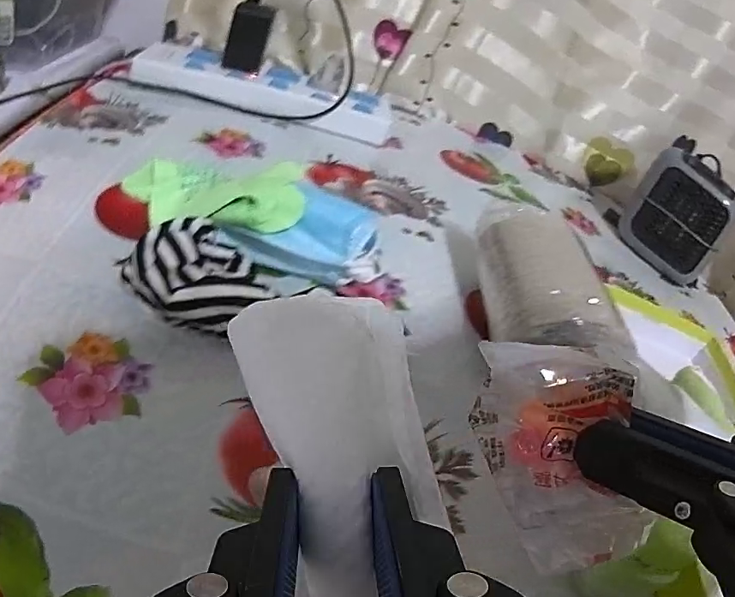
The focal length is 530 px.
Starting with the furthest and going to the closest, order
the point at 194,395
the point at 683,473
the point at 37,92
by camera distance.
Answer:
the point at 37,92, the point at 194,395, the point at 683,473

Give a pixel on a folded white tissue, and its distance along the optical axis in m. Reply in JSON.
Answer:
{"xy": [331, 384], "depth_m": 0.126}

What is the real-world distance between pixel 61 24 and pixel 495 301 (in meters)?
0.515

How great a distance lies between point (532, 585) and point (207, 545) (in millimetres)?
145

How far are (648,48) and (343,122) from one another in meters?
0.395

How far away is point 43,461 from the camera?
17.1cm

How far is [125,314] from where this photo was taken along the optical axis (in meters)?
0.240

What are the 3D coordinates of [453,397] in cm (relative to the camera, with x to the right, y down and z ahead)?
(4.7, 5.3, 27.7)

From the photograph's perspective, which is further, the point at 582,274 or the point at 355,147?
the point at 355,147

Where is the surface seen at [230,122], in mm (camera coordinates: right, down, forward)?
(-118, -157, 436)

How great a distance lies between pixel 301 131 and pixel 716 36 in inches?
20.90

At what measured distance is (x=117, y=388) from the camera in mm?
209

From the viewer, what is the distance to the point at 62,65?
17.67 inches

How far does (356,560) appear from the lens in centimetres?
10.8

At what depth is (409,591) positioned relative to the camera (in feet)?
0.247

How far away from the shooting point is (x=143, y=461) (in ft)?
0.620

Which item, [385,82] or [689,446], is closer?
[689,446]

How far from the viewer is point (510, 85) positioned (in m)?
0.576
